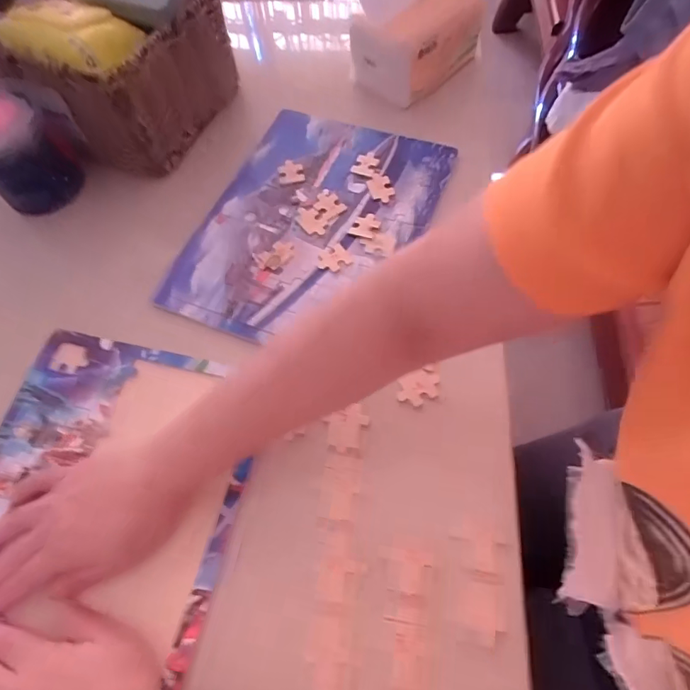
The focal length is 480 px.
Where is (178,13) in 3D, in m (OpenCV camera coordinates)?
(-0.162, -0.322, 0.464)

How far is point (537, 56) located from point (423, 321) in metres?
1.82

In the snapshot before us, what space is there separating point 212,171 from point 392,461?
41.6cm

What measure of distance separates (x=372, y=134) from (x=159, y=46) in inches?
9.04

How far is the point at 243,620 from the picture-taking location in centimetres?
32.6

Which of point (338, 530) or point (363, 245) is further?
point (363, 245)

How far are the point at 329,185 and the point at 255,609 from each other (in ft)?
1.30

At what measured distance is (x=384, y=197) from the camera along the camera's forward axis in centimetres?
49.8

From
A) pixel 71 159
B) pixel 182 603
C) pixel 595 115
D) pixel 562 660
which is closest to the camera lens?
pixel 595 115

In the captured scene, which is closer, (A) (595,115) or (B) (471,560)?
(A) (595,115)

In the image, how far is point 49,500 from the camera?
0.35 meters

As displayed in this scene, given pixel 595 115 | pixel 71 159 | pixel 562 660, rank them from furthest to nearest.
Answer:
pixel 71 159, pixel 562 660, pixel 595 115

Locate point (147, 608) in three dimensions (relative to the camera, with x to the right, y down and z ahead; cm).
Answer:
(-13.4, 17.9, 32.4)

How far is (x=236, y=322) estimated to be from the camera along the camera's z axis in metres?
0.44

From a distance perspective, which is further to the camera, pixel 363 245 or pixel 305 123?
pixel 305 123

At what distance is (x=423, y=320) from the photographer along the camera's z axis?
10.85 inches

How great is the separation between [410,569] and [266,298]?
25.9 centimetres

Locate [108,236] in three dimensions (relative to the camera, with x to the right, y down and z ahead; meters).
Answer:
(-0.278, -0.128, 0.560)

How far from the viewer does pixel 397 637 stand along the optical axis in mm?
320

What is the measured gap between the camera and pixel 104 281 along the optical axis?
57.6 centimetres

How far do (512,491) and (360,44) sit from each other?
1.628ft

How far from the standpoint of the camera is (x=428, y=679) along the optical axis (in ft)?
1.01

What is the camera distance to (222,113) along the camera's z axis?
1.874 ft
